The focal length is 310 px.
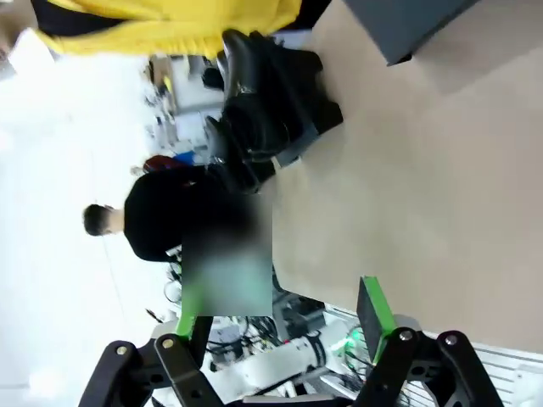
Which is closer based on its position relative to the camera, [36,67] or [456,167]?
[456,167]

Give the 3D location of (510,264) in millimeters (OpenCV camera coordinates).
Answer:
(275, 63, 276)

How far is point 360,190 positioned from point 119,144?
5279mm

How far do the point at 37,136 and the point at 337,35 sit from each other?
5643 mm

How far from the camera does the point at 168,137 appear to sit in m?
5.125

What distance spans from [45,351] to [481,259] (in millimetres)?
6219

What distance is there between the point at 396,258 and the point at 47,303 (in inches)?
226.27

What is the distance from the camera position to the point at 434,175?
37.0cm

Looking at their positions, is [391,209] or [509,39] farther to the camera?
[391,209]

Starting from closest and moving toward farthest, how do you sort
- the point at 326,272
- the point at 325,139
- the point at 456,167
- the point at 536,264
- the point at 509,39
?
the point at 509,39 → the point at 536,264 → the point at 456,167 → the point at 325,139 → the point at 326,272

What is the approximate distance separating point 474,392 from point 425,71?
1.248ft

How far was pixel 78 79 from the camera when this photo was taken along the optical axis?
4315mm

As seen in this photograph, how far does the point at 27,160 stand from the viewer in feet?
13.427

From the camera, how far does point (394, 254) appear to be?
0.487 meters

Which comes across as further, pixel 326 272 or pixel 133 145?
pixel 133 145

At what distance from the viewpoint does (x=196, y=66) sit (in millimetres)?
4138

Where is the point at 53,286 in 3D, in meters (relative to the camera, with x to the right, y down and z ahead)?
(-3.782, 1.322, 4.249)

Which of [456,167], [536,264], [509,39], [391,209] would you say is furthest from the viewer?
[391,209]

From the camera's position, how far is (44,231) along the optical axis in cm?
425.3

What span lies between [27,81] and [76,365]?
16.910 feet

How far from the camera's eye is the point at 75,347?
168.44 inches

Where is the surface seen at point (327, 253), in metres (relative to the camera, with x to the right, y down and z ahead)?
(0.133, 0.104, 0.720)

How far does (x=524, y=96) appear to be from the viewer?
217 millimetres
